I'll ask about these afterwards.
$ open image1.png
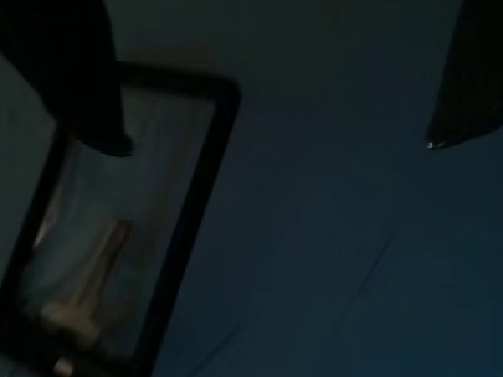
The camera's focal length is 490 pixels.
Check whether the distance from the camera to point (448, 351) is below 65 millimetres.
No.
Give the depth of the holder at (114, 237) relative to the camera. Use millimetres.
Approximately 155 millimetres.
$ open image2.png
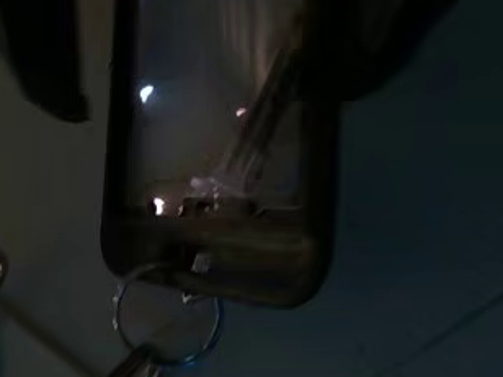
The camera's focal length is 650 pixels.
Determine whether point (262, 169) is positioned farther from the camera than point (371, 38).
Yes.
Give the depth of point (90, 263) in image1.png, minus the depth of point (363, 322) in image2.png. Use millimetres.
40 millimetres.
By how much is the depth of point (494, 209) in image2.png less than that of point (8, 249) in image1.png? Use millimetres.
44 millimetres.
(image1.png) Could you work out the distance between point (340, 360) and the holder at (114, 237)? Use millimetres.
Approximately 81 millimetres.
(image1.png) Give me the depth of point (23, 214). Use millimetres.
Approximately 156 millimetres.
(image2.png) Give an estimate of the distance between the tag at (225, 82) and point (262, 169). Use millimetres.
Approximately 17 millimetres.
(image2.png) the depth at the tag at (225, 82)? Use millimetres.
Approximately 114 millimetres.
